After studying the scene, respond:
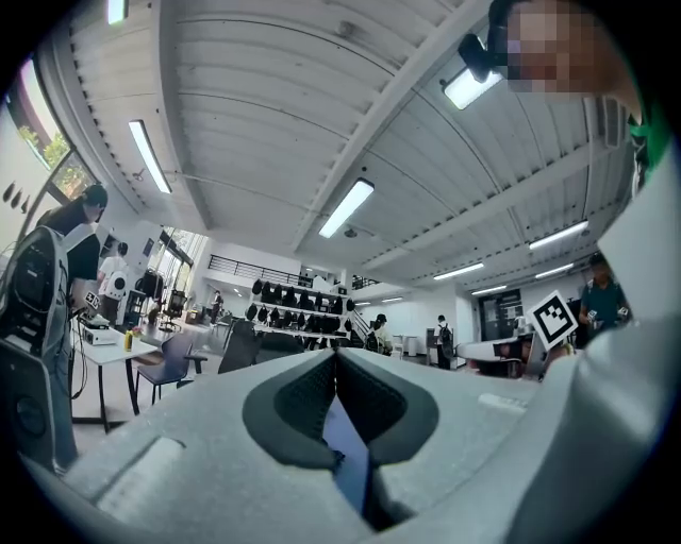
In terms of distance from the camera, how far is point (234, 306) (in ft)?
17.965

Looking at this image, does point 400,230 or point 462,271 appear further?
point 462,271

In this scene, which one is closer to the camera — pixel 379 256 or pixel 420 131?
pixel 420 131

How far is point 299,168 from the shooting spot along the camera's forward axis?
1749 mm

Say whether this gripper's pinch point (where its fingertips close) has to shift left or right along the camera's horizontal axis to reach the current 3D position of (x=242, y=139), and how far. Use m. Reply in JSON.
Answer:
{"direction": "left", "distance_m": 1.085}

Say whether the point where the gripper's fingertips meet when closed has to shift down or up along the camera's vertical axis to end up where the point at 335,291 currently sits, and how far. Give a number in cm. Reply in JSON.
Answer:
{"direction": "down", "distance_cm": 42.2}

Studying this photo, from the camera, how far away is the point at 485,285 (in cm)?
462.8

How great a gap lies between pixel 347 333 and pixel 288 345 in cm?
198.8

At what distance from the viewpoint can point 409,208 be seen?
2.244 m

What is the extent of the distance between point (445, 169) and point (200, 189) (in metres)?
3.564

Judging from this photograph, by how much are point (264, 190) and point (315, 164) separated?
36.58 inches

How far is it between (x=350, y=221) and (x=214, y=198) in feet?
7.925

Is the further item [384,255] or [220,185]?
[384,255]

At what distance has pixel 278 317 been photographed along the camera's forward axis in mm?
2674

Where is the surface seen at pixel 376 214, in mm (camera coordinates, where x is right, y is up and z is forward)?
(595, 905, 2457)

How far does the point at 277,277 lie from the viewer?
5.709 meters

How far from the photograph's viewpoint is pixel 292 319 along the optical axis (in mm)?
2798

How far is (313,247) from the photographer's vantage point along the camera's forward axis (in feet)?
12.184

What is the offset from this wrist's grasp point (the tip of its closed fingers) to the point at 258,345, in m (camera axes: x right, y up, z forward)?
(-0.754, -0.645, 1.209)

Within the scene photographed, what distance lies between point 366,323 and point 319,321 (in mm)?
4273

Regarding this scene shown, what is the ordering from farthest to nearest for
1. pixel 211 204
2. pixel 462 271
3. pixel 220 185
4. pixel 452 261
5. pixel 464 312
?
pixel 464 312, pixel 452 261, pixel 462 271, pixel 211 204, pixel 220 185

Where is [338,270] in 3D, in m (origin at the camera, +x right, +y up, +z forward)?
(0.001, 0.004, 4.196)

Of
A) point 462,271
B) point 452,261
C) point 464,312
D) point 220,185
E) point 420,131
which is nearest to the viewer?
point 420,131

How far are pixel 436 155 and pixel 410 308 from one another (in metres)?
5.389

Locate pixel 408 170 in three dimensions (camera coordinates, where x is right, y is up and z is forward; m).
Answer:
(0.817, 1.186, 1.639)

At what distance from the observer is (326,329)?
3138 mm

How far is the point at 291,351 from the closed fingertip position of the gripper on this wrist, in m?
1.660
